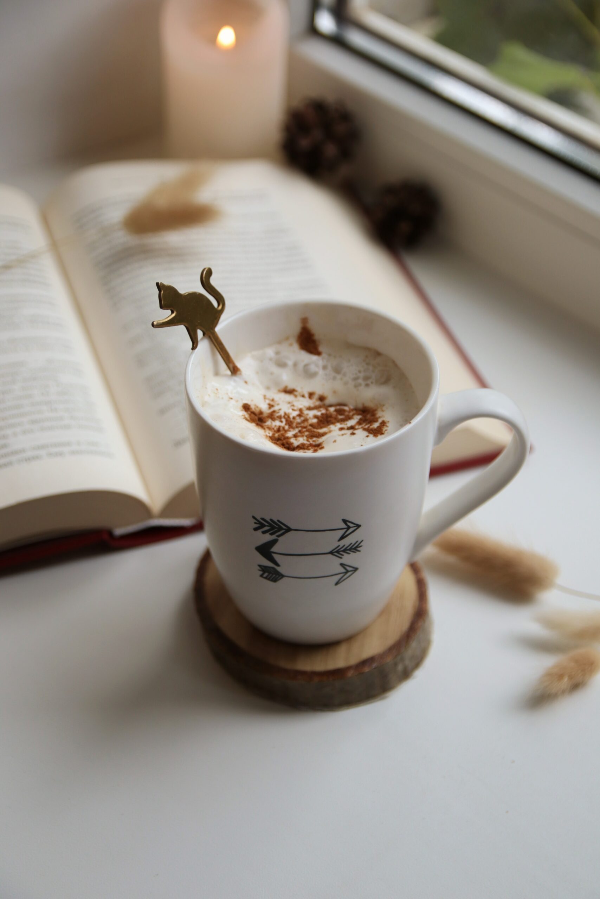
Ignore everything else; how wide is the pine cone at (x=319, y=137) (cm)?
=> about 4.5 cm
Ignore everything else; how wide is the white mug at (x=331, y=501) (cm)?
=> about 9.4 cm
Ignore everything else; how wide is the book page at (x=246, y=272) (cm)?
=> about 15.4 cm
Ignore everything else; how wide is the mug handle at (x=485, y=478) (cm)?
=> about 3.0 cm
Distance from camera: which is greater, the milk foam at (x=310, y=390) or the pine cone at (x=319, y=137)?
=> the pine cone
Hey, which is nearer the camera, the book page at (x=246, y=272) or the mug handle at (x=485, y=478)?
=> the mug handle
